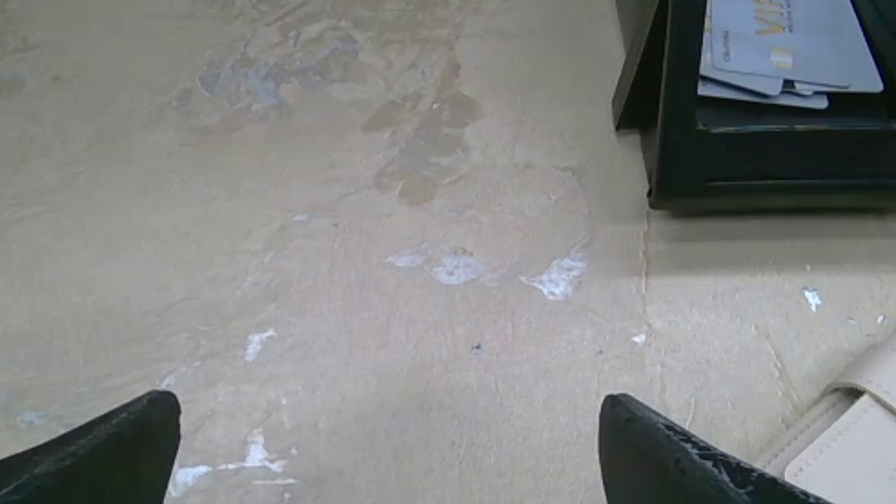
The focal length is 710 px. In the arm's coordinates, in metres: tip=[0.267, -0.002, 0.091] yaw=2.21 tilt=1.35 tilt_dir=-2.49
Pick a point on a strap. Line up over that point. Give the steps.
Strap: at (889, 375)
Spot straight below the gripper: (408, 499)
Error right in the image: about 0.146 m
Error up in the image: about 0.031 m
Image right, in the arm's axes = (cos(yaw), sin(yaw)) = (cos(2.21), sin(2.21)) = (-0.597, 0.803)
Image up, in the arm's axes = (-sin(yaw), cos(yaw)) = (-0.803, -0.597)
Move = error right * image right + error up * image up = 0.146 * (-0.597, 0.803) + 0.031 * (-0.803, -0.597) = (-0.112, 0.099) m
Goal = tip + move = (0.267, -0.002) + (-0.112, 0.099) = (0.155, 0.097) m
Distance to move = sqrt((-0.112)^2 + 0.099^2) = 0.149 m
Lined up before moving (within 0.02 m)? 0.149 >= 0.02, so no
